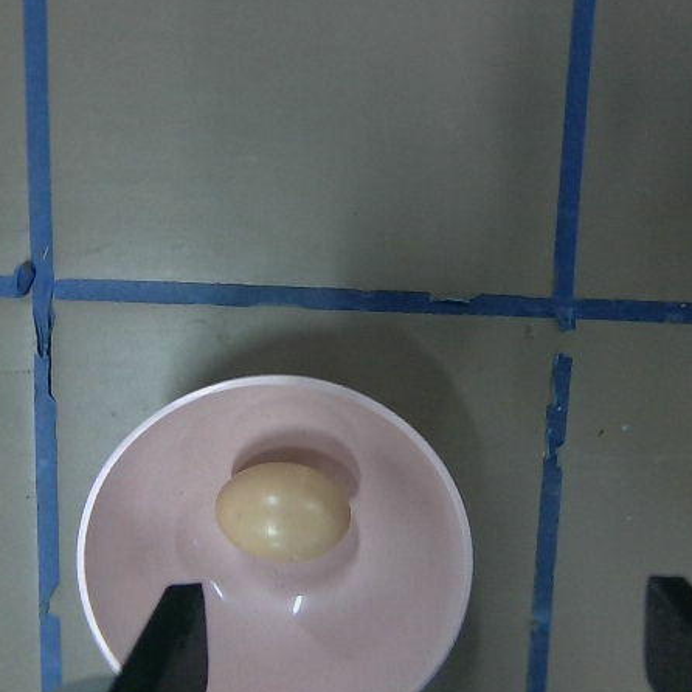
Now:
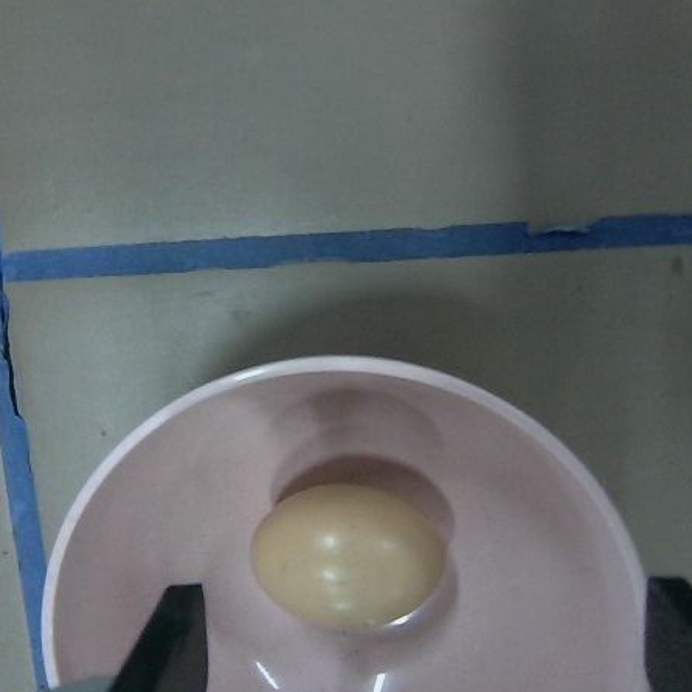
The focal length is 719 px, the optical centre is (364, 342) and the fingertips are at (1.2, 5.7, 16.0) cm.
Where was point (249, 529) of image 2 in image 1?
[215, 489]
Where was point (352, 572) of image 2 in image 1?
[286, 522]
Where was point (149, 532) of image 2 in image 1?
[147, 486]
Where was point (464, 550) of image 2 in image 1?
[365, 515]
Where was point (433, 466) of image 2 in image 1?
[349, 455]
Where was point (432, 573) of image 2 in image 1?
[340, 528]
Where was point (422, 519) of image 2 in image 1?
[338, 491]
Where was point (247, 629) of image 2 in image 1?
[207, 557]
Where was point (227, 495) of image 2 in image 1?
[201, 465]
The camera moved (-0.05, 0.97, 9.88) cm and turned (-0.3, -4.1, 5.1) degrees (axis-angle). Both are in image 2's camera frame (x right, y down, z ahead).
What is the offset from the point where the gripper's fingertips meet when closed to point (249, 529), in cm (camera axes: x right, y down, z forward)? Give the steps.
Match in image 1: (215, 489)
Lens distortion: small
With the camera's turn undone = (215, 489) rotated by (0.3, 4.1, -5.1) degrees = (281, 494)
Shift in y = 494 - 529 = -35 px
Pixels from centre = 494 - 342 = 152 px
Depth = (focal length * move down - pixels from centre * move ahead) / shift = (719 * 0.97 - 152 * 9.88) / (-35) = (697.43 - 1501.76) / (-35) = -804.33 / (-35) = 23.0 cm
Right of the camera = (x - centre x) * depth / focal length = (249 - 364) * 23.0 / 719 = -3.7 cm
Down from the camera = (y - centre y) * depth / focal length = (529 - 342) * 23.0 / 719 = 6.0 cm
From the fingertips = (right, down, depth) - fingertips = (-3.7, 6.0, 23.0) - (1.2, 5.7, 16.0) = (-4.9, 0.3, 7.0) cm
Between the fingers? no
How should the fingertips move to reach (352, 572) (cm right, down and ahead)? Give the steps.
Match in image 1: (286, 522)
Lens distortion: small
With the camera's turn undone = (286, 522) rotated by (0.3, 4.1, -5.1) degrees = (354, 521)
Shift in y = 521 - 572 = -51 px
Pixels from centre = 521 - 342 = 179 px
Depth = (focal length * move down - pixels from centre * move ahead) / shift = (719 * 0.97 - 179 * 9.88) / (-51) = (697.43 - 1768.52) / (-51) = -1071.09 / (-51) = 21.0 cm
Right of the camera = (x - centre x) * depth / focal length = (352 - 364) * 21.0 / 719 = -0.4 cm
Down from the camera = (y - centre y) * depth / focal length = (572 - 342) * 21.0 / 719 = 6.7 cm
From the fingertips = (right, down, depth) - fingertips = (-0.4, 6.7, 21.0) - (1.2, 5.7, 16.0) = (-1.6, 1.0, 5.0) cm
Between the fingers? no
